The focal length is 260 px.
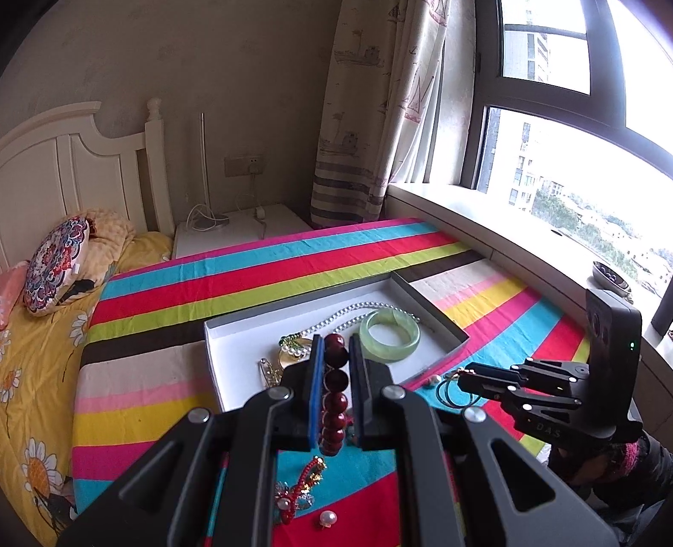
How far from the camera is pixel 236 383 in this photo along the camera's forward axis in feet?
0.847

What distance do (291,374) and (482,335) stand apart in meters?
0.350

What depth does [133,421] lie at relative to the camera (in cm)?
19.0

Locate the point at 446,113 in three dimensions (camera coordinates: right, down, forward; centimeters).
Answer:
(40.7, -59.5, 78.5)

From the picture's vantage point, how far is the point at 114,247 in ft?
2.296

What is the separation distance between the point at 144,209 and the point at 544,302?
4.474 ft

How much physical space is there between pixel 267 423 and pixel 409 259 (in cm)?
49.8

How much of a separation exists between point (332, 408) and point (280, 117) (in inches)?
46.52

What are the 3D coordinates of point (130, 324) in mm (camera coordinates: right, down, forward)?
(-319, 77, 309)

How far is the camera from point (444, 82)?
704mm

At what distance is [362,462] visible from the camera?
19.7cm

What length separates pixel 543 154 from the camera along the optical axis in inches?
26.89

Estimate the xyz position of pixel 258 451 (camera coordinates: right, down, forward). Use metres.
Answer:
(-0.020, 0.044, 0.053)

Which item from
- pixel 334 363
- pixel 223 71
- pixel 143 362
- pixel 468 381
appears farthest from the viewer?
pixel 223 71

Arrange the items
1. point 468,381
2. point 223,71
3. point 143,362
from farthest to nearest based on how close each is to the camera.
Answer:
point 223,71
point 143,362
point 468,381

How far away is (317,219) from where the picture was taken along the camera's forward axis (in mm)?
1024

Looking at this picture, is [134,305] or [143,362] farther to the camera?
[134,305]

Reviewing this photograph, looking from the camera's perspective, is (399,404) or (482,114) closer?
(399,404)

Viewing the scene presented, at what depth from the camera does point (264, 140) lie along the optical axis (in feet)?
3.340

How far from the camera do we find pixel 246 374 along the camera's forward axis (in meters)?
0.269

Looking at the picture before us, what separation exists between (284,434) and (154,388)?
0.901 feet

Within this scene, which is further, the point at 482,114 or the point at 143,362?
the point at 482,114

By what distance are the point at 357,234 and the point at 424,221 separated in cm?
24.6
